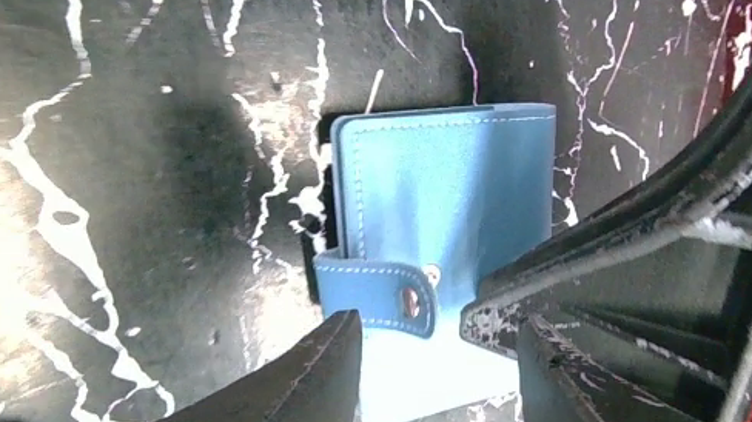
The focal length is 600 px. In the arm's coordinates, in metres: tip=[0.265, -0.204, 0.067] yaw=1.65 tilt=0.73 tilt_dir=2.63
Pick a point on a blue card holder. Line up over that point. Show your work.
Blue card holder: pixel (444, 191)
Where the gripper would land: (400, 295)
Gap right in the image: about 0.025 m
Gap up in the image: about 0.023 m
Image right, in the arm's axes = (cos(yaw), sin(yaw)) = (cos(1.65), sin(1.65)) = (-0.079, 0.997)
Image up, in the arm's axes = (-sin(yaw), cos(yaw)) = (-0.997, -0.079)
Move = gap right * image right + gap up * image up = 0.025 * (-0.079, 0.997) + 0.023 * (-0.997, -0.079) = (-0.025, 0.023) m
Goal = tip + move = (0.265, -0.204) + (-0.025, 0.023) = (0.240, -0.181) m
Distance to move = sqrt((-0.025)^2 + 0.023^2) = 0.034 m
Lined up before the move (within 0.02 m)? 0.034 >= 0.02, so no
